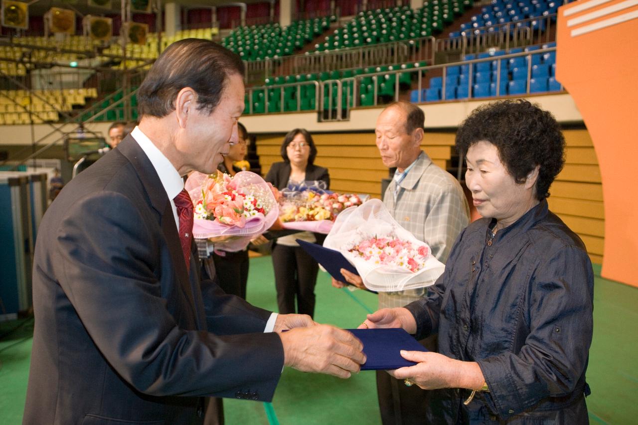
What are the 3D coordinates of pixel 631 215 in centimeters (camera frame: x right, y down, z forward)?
(301, 3, 493)

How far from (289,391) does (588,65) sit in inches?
171

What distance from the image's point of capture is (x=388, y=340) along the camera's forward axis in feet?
4.94

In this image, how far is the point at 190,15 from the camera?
2080cm

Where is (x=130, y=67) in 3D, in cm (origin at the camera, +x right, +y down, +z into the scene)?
(-672, -520, 1825)

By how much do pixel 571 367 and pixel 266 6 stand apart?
2065cm

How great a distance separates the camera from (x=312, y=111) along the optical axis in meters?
10.9

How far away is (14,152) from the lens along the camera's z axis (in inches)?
647

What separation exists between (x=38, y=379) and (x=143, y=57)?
69.1ft

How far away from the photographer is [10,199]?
171 inches

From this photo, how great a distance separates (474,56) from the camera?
10188 mm

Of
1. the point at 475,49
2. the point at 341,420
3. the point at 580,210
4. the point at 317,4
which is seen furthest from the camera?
the point at 317,4

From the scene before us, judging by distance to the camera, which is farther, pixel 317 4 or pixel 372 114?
pixel 317 4

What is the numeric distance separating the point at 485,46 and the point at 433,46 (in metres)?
1.14

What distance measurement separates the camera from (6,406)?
303cm

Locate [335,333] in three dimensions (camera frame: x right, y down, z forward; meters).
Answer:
(0.04, 0.30, 1.28)

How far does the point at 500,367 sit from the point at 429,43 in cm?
1290

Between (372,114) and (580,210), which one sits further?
(372,114)

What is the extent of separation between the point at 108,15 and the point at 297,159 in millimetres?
21011

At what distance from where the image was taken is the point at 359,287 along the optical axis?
2.43 m

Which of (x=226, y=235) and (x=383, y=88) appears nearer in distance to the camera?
(x=226, y=235)

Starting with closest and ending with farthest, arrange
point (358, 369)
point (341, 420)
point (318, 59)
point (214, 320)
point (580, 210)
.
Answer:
point (358, 369) < point (214, 320) < point (341, 420) < point (580, 210) < point (318, 59)

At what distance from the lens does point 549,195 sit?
1480 millimetres
